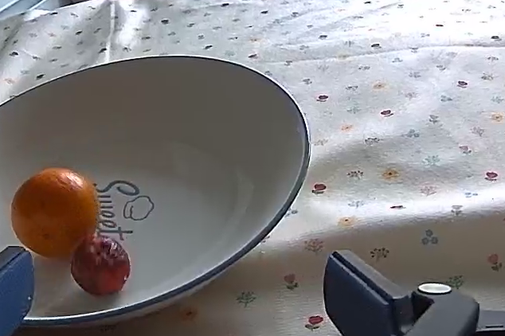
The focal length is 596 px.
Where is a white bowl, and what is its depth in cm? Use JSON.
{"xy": [223, 108], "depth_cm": 32.8}
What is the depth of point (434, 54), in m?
0.37
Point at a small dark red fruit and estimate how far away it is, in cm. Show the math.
Position in the image: (102, 265)
Edges: (85, 243), (118, 292)
Size in pixels = √((118 − 85)² + (292 − 243)²) = 59 px
Real size ≈ 2.6 cm
Depth = focal length × real size ÷ size in pixels = 596 × 2.6 ÷ 59 = 26.3 cm
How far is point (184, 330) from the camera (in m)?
0.23
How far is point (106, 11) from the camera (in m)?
0.57
